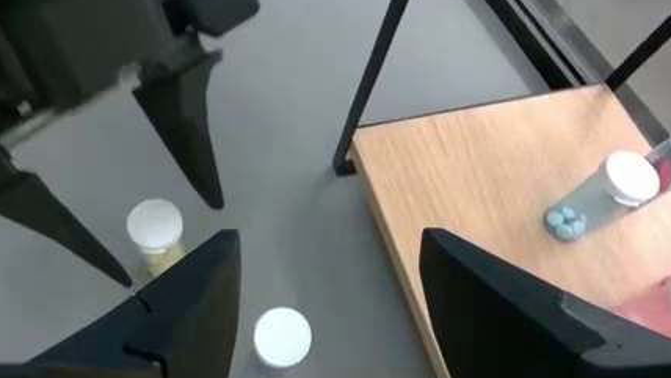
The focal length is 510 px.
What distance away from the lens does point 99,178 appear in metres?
0.314

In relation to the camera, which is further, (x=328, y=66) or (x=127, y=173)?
(x=328, y=66)

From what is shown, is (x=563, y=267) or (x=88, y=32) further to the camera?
(x=563, y=267)

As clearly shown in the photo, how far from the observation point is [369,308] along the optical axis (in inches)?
12.25

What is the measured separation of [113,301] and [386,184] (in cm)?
16.9

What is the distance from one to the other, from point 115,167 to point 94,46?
0.601 feet

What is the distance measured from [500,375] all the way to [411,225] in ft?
0.688

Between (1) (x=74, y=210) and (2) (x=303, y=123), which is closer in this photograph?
(1) (x=74, y=210)

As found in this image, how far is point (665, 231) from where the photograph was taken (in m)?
0.317

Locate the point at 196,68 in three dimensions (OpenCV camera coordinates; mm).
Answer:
(-64, -55, 228)

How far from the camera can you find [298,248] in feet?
1.049

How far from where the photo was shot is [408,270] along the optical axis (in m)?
0.277

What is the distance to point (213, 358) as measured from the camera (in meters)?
0.079

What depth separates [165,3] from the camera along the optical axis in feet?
0.698

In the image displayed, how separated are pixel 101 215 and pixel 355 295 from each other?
162mm

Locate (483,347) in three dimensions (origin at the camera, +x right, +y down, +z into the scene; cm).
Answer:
(2.4, 2.6, 8.6)

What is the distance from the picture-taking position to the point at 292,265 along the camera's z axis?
1.029 ft
